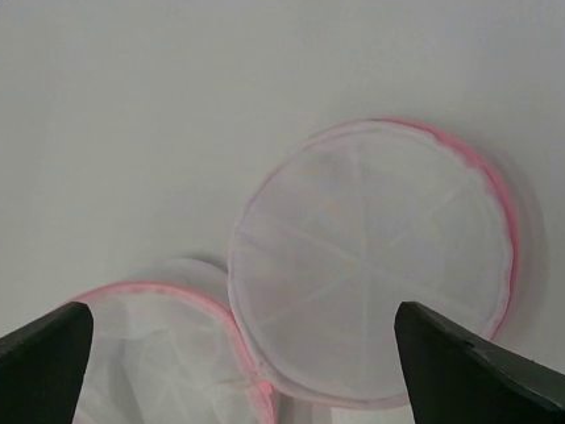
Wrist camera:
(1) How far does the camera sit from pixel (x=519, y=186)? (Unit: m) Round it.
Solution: 0.26
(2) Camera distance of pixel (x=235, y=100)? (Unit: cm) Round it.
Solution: 39
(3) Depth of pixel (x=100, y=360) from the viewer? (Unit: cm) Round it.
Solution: 37
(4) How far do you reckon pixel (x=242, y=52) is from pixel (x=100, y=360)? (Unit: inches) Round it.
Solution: 10
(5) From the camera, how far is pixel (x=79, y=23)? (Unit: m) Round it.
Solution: 0.54
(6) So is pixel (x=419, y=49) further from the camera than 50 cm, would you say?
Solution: No
